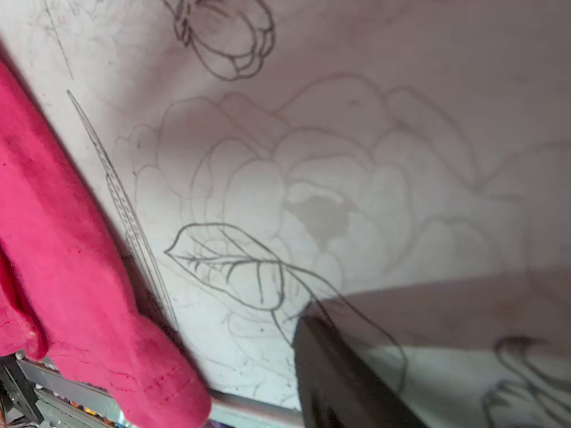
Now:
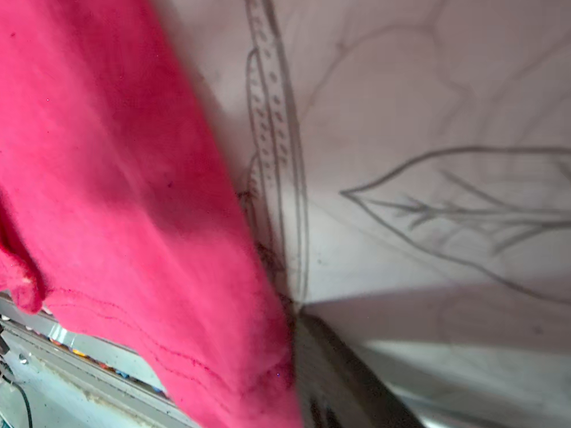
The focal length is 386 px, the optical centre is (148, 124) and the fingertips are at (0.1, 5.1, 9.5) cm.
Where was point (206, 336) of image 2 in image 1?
[128, 354]
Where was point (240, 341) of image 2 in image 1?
[140, 352]
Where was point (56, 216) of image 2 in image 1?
[45, 281]
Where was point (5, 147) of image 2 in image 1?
[12, 233]
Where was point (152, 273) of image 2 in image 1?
[97, 315]
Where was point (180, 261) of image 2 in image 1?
[106, 303]
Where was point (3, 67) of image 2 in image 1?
[3, 183]
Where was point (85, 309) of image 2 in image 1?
[74, 358]
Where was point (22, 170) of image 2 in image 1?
[23, 249]
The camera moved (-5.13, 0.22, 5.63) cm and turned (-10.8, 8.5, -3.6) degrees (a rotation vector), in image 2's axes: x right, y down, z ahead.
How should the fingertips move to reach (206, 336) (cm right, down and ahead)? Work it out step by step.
Same point in image 1: (128, 354)
Lens distortion: small
Corrected for the turn = (128, 354) rotated by (10.8, -8.5, 3.6) degrees = (62, 265)
Shift in x = 62 − 206 = -144 px
Pixels from centre = 62 − 148 = -86 px
Depth = (focal length × move right − pixels from centre × move ahead) ÷ shift = (386 × (-5.13) − (-86) × 5.63) ÷ (-144) = (-1980.18 − (-484.18)) ÷ (-144) = -1496 ÷ (-144) = 10.4 cm
Right of the camera ≈ 1.6 cm
Down from the camera ≈ 5.3 cm
From the fingertips = (right, down, depth) − fingertips = (1.6, 5.3, 10.4) − (0.1, 5.1, 9.5) = (1.5, 0.2, 0.9) cm
Between the fingers? maybe
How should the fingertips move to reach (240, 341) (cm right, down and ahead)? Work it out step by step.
Same point in image 1: (140, 352)
Lens distortion: small
Corrected for the turn = (140, 352) rotated by (10.8, -8.5, 3.6) degrees = (74, 263)
Shift in x = 74 − 240 = -166 px
Pixels from centre = 74 − 148 = -74 px
Depth = (focal length × move right − pixels from centre × move ahead) ÷ shift = (386 × (-5.13) − (-74) × 5.63) ÷ (-166) = (-1980.18 − (-416.62)) ÷ (-166) = -1563.56 ÷ (-166) = 9.4 cm
Right of the camera ≈ 2.3 cm
Down from the camera ≈ 4.9 cm
From the fingertips = (right, down, depth) − fingertips = (2.3, 4.9, 9.4) − (0.1, 5.1, 9.5) = (2.2, -0.2, -0.1) cm
Between the fingers? maybe
